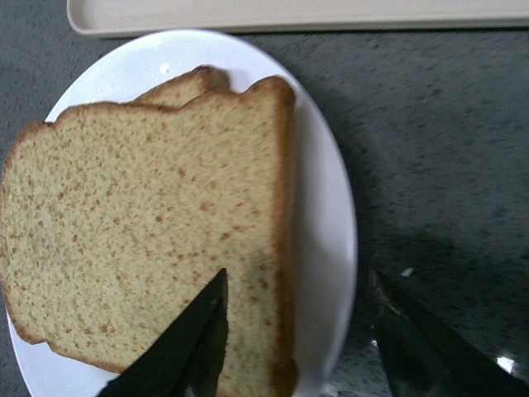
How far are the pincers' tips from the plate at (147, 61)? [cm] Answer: 13.4cm
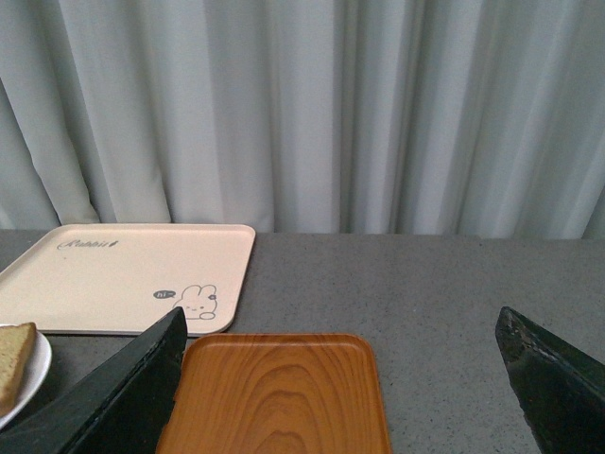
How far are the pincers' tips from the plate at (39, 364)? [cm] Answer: 41.6cm
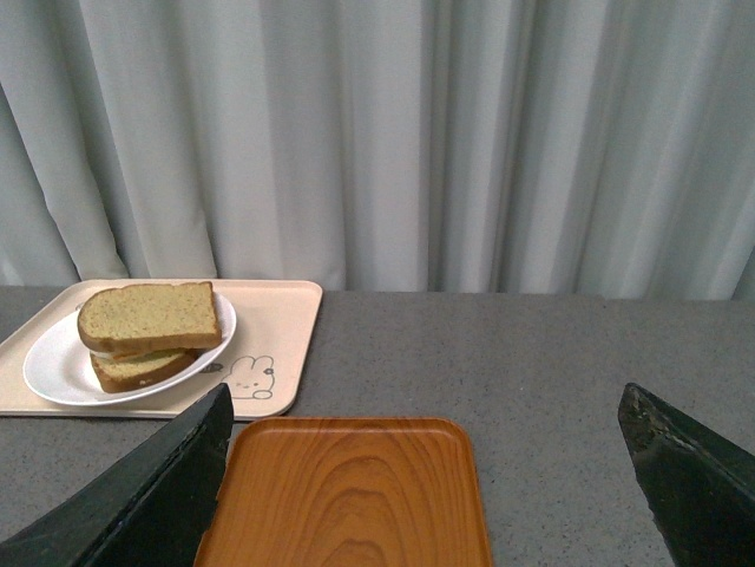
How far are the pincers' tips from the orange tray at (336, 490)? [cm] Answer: 33.7cm
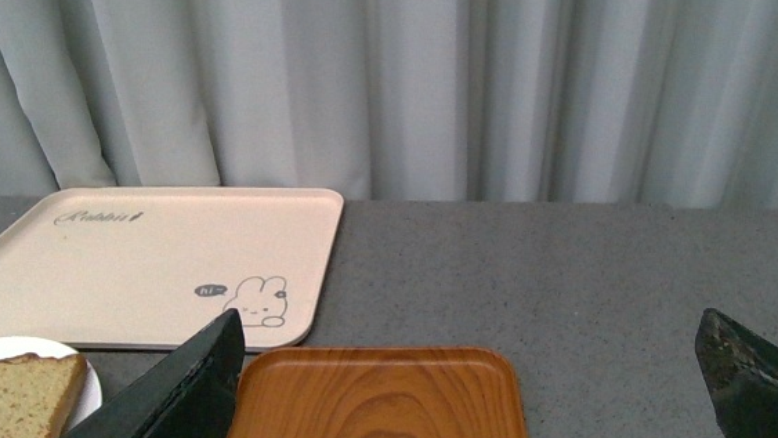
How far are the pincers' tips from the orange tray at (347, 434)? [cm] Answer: 34.0cm
